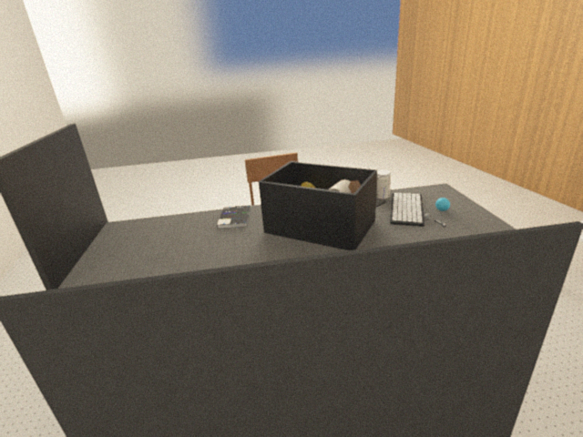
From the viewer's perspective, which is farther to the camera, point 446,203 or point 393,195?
point 393,195

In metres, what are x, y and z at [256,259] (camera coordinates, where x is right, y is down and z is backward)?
(-0.124, 0.146, -1.245)

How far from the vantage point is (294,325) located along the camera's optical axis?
3.519 ft

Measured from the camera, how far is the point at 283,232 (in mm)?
1368

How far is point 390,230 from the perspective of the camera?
4.492ft

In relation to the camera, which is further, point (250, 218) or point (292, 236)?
point (250, 218)

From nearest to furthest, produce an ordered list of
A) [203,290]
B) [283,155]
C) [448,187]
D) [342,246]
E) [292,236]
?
[203,290]
[342,246]
[292,236]
[448,187]
[283,155]

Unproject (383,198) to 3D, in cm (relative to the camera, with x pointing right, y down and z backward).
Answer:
(42.6, -9.5, -162.6)

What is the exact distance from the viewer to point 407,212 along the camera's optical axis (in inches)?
57.53

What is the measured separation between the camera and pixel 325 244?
51.02 inches

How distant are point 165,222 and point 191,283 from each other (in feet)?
2.267

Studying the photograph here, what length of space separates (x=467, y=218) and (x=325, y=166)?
0.608m

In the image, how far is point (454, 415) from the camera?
4.561 ft

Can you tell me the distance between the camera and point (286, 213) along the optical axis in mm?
1321

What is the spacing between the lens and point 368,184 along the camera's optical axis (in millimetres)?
1269

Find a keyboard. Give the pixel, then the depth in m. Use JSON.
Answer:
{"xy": [406, 209], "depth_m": 1.491}

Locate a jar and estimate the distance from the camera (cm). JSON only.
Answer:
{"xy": [383, 184], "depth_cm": 159.6}

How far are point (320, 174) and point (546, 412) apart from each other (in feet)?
5.065

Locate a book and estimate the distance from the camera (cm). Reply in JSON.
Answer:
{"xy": [234, 217], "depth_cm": 152.8}

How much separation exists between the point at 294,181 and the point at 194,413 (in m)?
0.957
